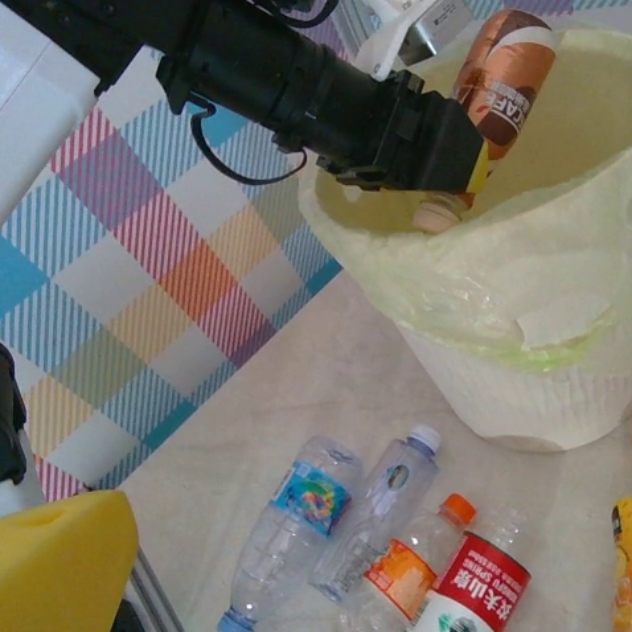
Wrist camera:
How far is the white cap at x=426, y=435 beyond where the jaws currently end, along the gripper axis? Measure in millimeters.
approximately 351 mm
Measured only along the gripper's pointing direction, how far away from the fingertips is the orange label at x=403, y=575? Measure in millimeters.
approximately 221 mm
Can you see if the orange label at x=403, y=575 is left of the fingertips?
no
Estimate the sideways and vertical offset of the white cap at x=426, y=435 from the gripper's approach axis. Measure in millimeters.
right 40 mm, down 264 mm
